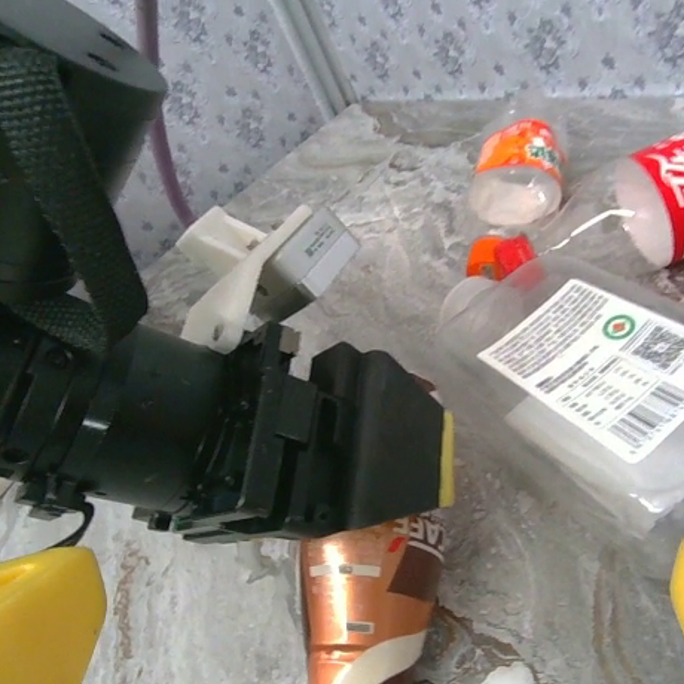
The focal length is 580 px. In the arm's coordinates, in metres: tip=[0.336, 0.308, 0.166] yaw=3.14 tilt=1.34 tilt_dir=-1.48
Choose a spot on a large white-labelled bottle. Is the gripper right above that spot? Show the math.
Large white-labelled bottle: pixel (632, 396)
Where the gripper would land: below the image
Offset right in the image ≈ 0.062 m
Offset up in the image ≈ 0.102 m
Image right, in the arm's axes = (cos(yaw), sin(yaw)) = (cos(3.14), sin(3.14)) = (-1.000, 0.002)
Image up, in the arm's axes = (-sin(yaw), cos(yaw)) = (-0.002, -1.000)
Move = offset right · image right + offset up · image up = 0.062 · (-1.000, 0.002) + 0.102 · (-0.002, -1.000) = (-0.062, -0.102) m
Goal = tip + move = (0.336, 0.308) + (-0.062, -0.102) = (0.274, 0.206) m
Distance to move = √((-0.062)² + (-0.102)²) = 0.119 m
Lined up (within 0.02 m)? 0.119 ≥ 0.02, so no
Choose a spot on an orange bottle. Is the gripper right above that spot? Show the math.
Orange bottle: pixel (521, 162)
Where the gripper would land: below the image
Offset right in the image ≈ 0.063 m
Offset up in the image ≈ 0.301 m
Image right, in the arm's axes = (cos(yaw), sin(yaw)) = (cos(3.14), sin(3.14)) = (-1.000, 0.002)
Image up, in the arm's axes = (-sin(yaw), cos(yaw)) = (-0.002, -1.000)
Move = offset right · image right + offset up · image up = 0.063 · (-1.000, 0.002) + 0.301 · (-0.002, -1.000) = (-0.064, -0.301) m
Goal = tip + move = (0.336, 0.308) + (-0.064, -0.301) = (0.272, 0.007) m
Distance to move = √((-0.064)² + (-0.301)²) = 0.308 m
Lined up (within 0.02 m)? 0.308 ≥ 0.02, so no
